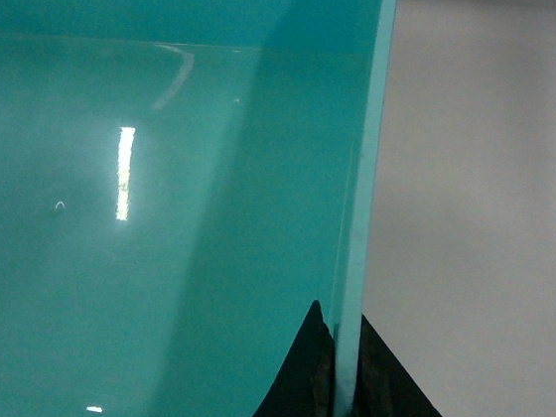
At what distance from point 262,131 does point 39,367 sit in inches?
6.00

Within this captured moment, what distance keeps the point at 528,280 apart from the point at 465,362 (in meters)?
0.079

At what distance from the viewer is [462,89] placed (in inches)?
13.87

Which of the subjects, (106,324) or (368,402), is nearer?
(368,402)

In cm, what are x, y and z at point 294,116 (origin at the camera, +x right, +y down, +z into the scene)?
(0.9, -4.7, 20.7)

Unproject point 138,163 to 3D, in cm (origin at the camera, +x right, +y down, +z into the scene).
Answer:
(-7.2, -2.3, 21.1)

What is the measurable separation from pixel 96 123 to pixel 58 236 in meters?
0.064

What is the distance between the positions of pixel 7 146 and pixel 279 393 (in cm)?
22.6

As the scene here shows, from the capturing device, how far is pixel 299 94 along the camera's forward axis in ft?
0.690

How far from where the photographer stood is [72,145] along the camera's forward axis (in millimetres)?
220

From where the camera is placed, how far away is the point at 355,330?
0.078 m

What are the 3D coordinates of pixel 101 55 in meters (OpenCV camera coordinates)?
(-0.101, -0.088, 0.236)

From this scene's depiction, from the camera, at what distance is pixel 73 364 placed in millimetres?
182

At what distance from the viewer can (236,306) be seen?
7.08 inches

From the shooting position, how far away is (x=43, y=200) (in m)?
0.212

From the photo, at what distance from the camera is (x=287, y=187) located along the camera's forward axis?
0.196 metres

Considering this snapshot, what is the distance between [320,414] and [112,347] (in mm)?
146

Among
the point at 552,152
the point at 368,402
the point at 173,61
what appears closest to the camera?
the point at 368,402

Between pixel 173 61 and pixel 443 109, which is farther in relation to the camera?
pixel 443 109

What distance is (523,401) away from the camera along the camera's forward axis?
240mm

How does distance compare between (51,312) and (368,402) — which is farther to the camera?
(51,312)

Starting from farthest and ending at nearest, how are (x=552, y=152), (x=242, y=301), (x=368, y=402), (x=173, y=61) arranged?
(x=552, y=152) → (x=173, y=61) → (x=242, y=301) → (x=368, y=402)

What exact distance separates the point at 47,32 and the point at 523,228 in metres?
0.347
